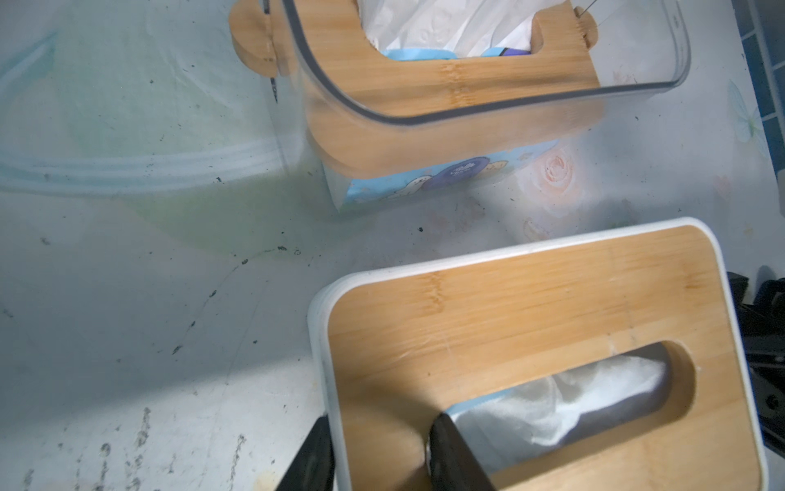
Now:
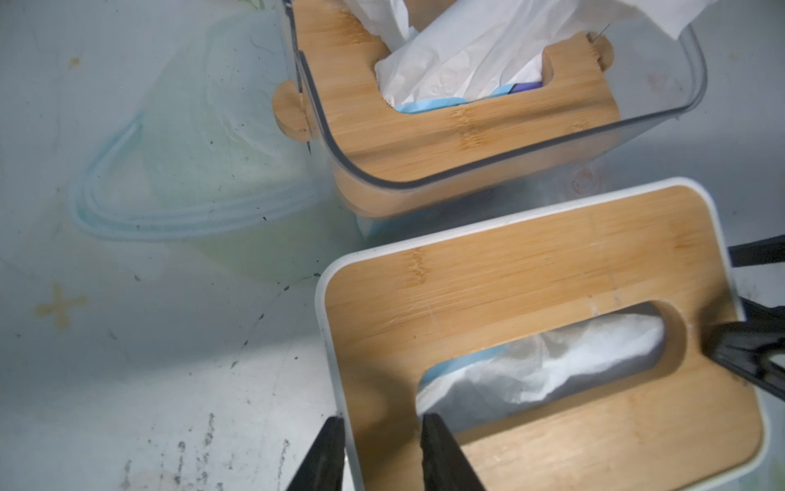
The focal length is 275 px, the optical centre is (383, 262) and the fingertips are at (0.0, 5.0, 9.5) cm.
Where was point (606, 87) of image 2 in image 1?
[591, 65]
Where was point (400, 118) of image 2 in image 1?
[386, 63]
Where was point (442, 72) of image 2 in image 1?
[435, 12]
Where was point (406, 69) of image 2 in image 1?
[395, 2]
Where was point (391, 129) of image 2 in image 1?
[376, 74]
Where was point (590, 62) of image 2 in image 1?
[577, 37]
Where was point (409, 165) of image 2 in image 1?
[401, 107]
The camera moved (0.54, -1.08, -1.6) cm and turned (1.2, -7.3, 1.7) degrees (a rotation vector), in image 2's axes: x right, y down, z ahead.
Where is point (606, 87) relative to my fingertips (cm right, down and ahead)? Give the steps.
Same point in image 1: (591, 65)
Lens distortion: small
Corrected for the turn = (591, 65) rotated by (-1.2, 7.3, -1.7) degrees = (641, 45)
Disparity in y = 45 - 87 = -42 px
Pixels from centre = 45 - 262 = -217 px
Depth = (focal length · move down - pixels from centre · move ahead) / disparity = (275 · (-1.08) - (-217) · (-1.6)) / (-42) = (-297 - 347.2) / (-42) = -644.2 / (-42) = 15.3 cm
Right of the camera ≈ 12.4 cm
Down from the camera ≈ -9.1 cm
From the fingertips = (right, down, depth) - fingertips = (12.4, -9.1, 15.3) - (0.0, 5.0, 9.5) = (12.4, -14.1, 5.8) cm
Between the fingers? no
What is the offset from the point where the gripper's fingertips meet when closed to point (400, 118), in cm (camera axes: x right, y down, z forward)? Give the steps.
Same point in image 1: (386, 63)
Lens distortion: small
Corrected for the turn = (386, 63) rotated by (-1.2, 7.3, -1.7) degrees = (415, 70)
Disparity in y = 70 - 118 = -48 px
Pixels from centre = 70 - 262 = -192 px
Depth = (focal length · move down - pixels from centre · move ahead) / disparity = (275 · (-1.08) - (-192) · (-1.6)) / (-48) = (-297 - 307.2) / (-48) = -604.2 / (-48) = 12.6 cm
Right of the camera ≈ 0.7 cm
Down from the camera ≈ -6.2 cm
From the fingertips = (right, down, depth) - fingertips = (0.7, -6.2, 12.6) - (0.0, 5.0, 9.5) = (0.7, -11.2, 3.1) cm
Between the fingers? no
